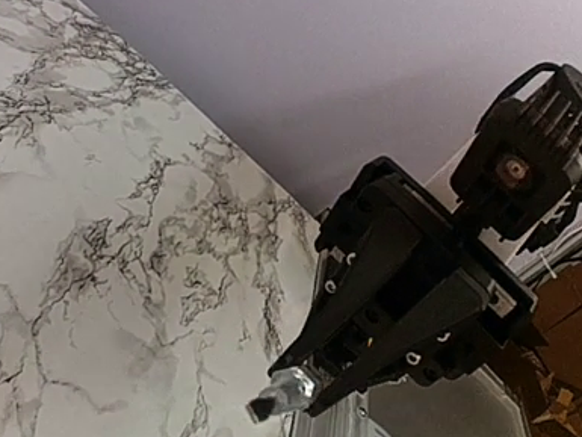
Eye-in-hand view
viewer distance to pixel (218, 418): 33.5 centimetres
pixel (257, 27) depth estimate: 63.4 centimetres
z offset pixel (549, 357) from pixel (14, 271): 192.9 centimetres
